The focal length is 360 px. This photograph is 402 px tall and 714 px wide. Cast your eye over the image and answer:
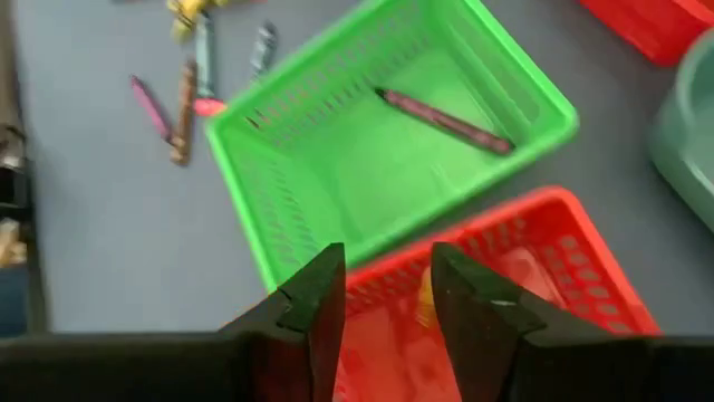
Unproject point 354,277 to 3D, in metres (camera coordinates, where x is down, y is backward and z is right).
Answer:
(0.033, -0.157, -0.001)

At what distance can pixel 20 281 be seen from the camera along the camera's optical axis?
30.9 centimetres

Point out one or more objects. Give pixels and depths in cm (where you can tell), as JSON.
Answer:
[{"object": "yellowish crayon", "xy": [425, 293]}, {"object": "dark red crayon", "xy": [446, 121], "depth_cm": 20.7}]

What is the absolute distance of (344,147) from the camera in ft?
0.765

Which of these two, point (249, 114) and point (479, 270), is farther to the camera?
point (249, 114)

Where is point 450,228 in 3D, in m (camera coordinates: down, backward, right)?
(0.016, -0.203, 0.053)

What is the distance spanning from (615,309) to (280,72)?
185 mm

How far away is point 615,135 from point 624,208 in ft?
0.124

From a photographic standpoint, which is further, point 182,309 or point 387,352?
point 182,309

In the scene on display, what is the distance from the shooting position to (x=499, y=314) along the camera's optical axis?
0.066 m

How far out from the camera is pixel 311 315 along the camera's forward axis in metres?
0.063

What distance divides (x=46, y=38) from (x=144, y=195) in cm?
25.9

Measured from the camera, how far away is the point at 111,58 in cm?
34.2

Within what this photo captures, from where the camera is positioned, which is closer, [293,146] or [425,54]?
[425,54]

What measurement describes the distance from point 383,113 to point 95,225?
0.259m

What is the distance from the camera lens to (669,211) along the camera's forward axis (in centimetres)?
16.9

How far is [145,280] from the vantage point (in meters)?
0.270

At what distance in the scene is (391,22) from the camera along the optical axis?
0.194 m
